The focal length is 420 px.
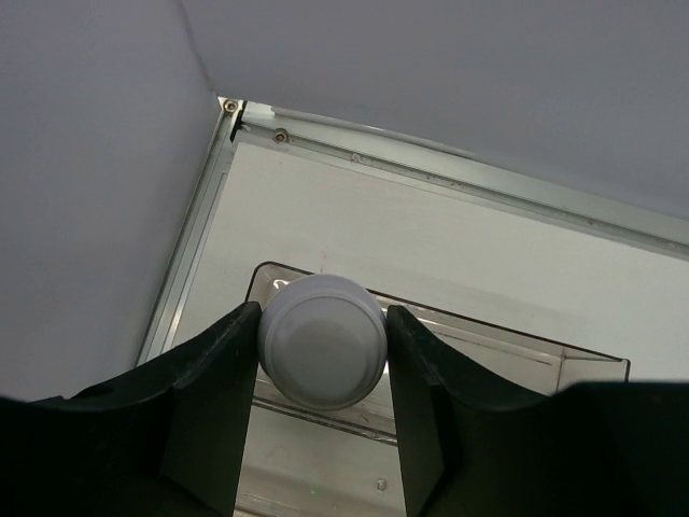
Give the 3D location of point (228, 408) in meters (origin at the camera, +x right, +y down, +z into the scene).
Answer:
(-0.028, 0.035, 0.104)

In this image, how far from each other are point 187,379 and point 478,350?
0.858 feet

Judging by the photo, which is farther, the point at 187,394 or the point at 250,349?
the point at 250,349

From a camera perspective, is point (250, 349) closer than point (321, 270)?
Yes

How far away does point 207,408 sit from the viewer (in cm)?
8.7

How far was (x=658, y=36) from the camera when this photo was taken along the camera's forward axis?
7.49 inches

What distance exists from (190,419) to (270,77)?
28.9 centimetres

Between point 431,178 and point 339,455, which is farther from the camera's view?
point 431,178

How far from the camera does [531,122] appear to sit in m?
0.28

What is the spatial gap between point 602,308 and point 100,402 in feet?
1.13

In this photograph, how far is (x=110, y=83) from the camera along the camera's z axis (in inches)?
8.29

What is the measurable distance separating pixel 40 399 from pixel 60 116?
5.77 inches

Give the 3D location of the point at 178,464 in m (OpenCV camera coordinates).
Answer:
(-0.028, 0.034, 0.072)

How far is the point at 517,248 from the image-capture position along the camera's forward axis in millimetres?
321

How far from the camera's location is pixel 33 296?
19.8 centimetres

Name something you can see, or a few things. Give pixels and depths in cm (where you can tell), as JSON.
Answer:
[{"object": "white-grey bottle", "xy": [324, 343], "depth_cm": 11.0}, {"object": "metal rail", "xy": [452, 183], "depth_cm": 34.1}, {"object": "clear tiered box", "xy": [490, 357]}]

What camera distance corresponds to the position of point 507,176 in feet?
1.12

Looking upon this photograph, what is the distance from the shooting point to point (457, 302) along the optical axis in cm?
31.1
